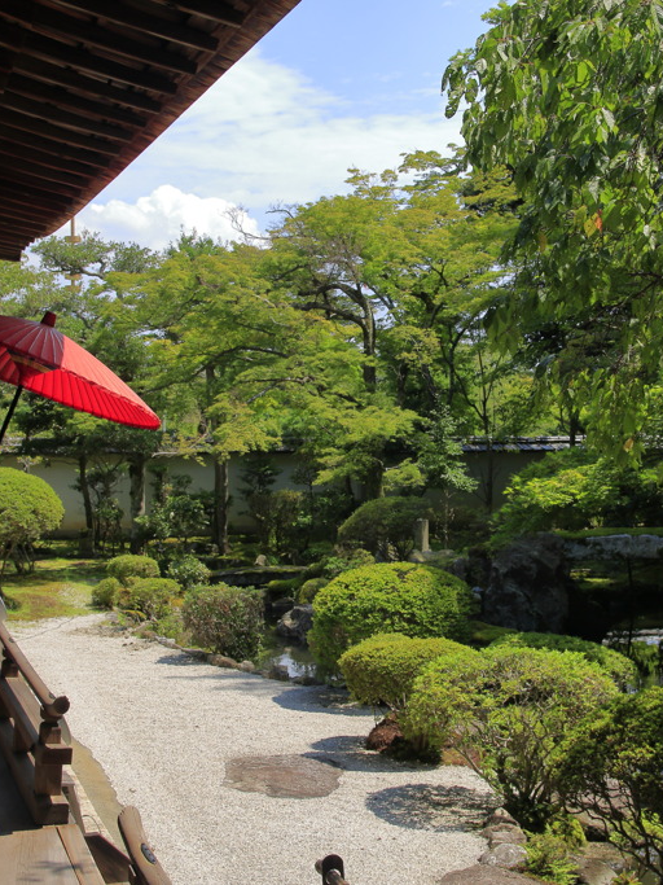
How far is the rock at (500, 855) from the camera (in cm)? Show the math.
Opposite edges: (482, 854), (525, 861)
Physical span ≈ 27.4 cm
Span in pixels = sqrt((525 - 482)^2 + (861 - 854)^2) = 44 px
Focal length ≈ 960 px
Depth = focal length * physical span / span in pixels = 960 * 27.4 / 44 = 597.8 cm
